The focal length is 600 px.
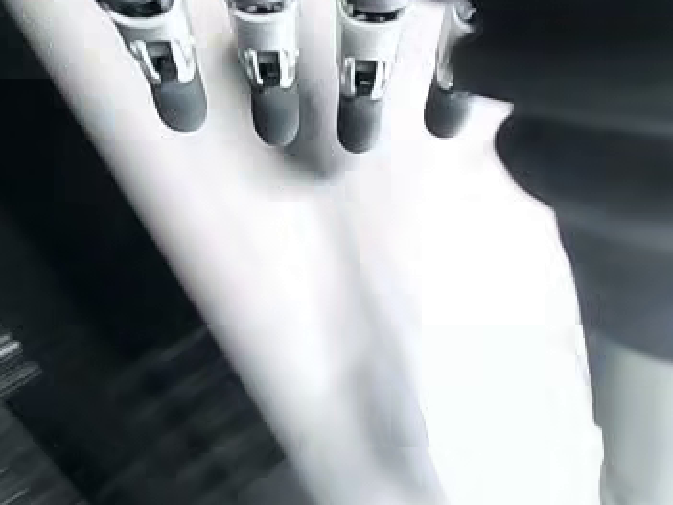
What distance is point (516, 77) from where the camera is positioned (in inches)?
2.83

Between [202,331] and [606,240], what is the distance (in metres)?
0.28

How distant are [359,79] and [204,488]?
283 millimetres

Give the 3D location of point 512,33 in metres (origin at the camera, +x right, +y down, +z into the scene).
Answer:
(0.022, -0.027, 0.073)

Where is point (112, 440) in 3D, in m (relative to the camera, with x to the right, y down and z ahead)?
(-0.133, 0.112, 0.359)

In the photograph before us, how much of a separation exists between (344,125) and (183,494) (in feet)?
0.89

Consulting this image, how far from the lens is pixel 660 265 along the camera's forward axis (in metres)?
0.07

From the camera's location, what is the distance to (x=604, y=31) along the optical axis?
0.06 meters

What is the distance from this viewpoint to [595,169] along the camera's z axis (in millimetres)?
78

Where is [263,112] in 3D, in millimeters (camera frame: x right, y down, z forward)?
(-27, -52, 225)

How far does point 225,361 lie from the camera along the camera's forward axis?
332mm

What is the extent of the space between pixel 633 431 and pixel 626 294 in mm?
34

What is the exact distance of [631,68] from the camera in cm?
5.7

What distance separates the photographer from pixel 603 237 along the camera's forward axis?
69 millimetres

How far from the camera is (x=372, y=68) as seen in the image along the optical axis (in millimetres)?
180

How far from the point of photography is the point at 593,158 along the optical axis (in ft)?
0.25
